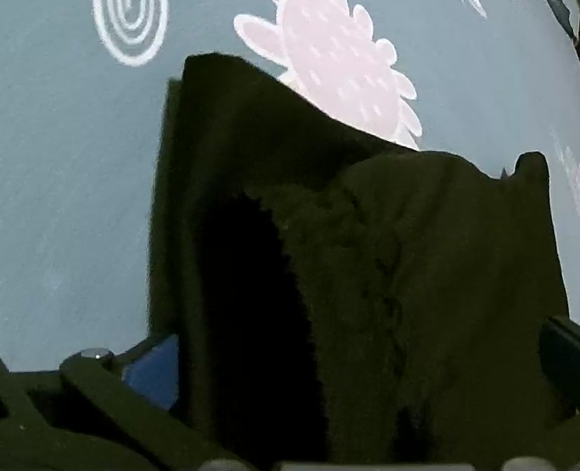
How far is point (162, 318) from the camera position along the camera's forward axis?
0.429 feet

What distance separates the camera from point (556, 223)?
0.462 metres

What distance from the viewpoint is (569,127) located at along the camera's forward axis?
26.29 inches

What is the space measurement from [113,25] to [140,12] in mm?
14

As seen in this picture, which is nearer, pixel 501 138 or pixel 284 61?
pixel 284 61

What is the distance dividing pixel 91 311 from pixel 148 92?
68 millimetres

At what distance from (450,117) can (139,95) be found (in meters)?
0.235

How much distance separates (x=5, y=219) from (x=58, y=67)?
0.149 ft

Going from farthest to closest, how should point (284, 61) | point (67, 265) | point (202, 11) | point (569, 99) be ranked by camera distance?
1. point (569, 99)
2. point (284, 61)
3. point (202, 11)
4. point (67, 265)

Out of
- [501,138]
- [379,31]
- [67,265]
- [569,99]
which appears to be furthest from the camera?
[569,99]

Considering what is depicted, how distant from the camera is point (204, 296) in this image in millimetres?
130

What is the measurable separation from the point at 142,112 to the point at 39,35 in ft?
0.129

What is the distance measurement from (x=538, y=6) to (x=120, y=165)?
978 mm

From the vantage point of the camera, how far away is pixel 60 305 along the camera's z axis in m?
0.115

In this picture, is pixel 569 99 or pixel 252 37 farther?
pixel 569 99

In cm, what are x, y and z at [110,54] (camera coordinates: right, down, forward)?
(-5.5, -5.2, 14.1)

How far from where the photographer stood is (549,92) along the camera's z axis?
2.051 feet

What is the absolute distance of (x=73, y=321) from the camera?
4.58 inches

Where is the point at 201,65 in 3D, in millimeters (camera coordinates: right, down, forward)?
(-29, -52, 153)

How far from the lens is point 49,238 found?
117 mm

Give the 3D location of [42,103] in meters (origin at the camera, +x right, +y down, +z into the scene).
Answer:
(-0.067, -0.033, 0.122)

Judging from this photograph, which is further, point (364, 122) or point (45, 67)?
point (364, 122)

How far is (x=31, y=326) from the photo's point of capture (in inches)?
4.25
